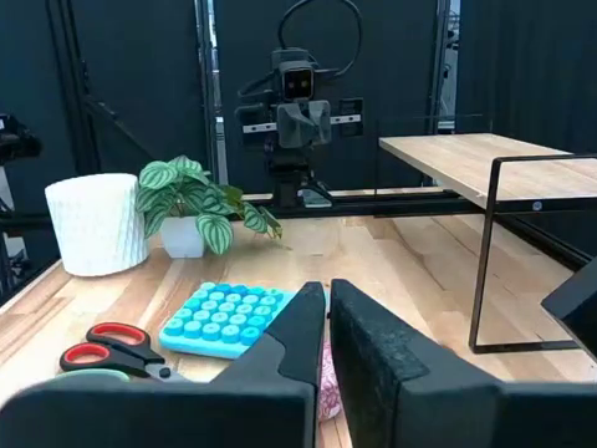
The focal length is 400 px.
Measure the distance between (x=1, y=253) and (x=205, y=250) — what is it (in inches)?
59.78

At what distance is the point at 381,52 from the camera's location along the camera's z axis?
1449 mm

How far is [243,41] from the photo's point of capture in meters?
1.413

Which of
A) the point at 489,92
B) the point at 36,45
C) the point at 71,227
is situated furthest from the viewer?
the point at 489,92

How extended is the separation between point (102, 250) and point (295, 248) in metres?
0.275

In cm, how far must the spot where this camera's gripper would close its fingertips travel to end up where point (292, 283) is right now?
41.5

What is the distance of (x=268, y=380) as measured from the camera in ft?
0.187

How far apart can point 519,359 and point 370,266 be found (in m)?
0.224

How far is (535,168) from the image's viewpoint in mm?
445

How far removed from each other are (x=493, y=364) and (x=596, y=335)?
18.5 centimetres

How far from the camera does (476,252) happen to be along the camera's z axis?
0.601 metres

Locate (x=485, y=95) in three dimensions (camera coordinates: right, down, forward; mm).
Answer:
(689, -475, 1506)

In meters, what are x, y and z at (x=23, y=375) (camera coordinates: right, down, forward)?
(-0.255, 0.140, 0.359)

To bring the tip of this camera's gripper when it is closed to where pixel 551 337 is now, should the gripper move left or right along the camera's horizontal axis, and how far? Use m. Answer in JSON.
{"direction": "right", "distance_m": 0.242}

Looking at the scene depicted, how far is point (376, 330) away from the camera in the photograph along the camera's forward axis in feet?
0.246

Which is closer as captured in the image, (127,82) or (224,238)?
(224,238)

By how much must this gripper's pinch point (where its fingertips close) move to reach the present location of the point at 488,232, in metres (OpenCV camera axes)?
(0.155, -0.013, 0.239)

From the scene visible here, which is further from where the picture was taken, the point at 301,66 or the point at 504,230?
the point at 504,230

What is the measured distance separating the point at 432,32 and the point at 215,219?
1.259 metres

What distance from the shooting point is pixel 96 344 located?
1.256ft

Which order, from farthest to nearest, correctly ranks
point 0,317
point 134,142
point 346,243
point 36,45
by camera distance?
point 36,45 → point 134,142 → point 346,243 → point 0,317

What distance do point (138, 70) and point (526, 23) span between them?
54.27 inches

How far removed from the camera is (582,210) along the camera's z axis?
1.117ft

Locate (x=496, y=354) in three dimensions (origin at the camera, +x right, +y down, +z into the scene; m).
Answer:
(0.185, 0.121, 0.379)

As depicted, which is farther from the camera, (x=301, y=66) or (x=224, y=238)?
(x=301, y=66)

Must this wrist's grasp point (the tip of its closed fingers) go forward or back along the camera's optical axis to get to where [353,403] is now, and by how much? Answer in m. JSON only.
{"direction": "back", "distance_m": 0.029}

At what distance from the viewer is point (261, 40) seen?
141.1 cm
